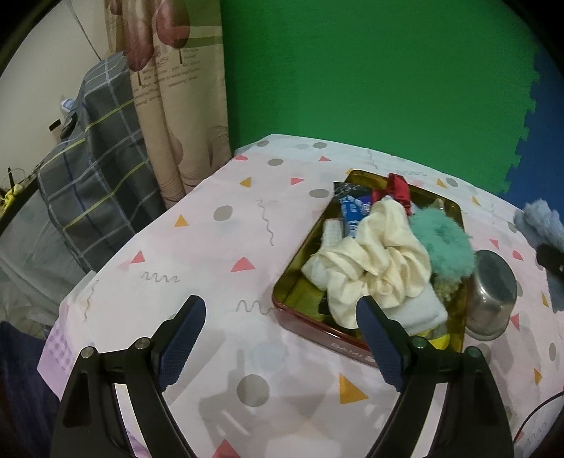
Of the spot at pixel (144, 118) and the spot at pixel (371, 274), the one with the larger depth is the spot at pixel (144, 118).
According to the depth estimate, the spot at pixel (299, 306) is 21.6 centimeters from the camera.
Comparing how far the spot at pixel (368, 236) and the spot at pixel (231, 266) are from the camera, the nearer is the spot at pixel (368, 236).
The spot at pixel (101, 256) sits 52.7 centimeters from the camera.
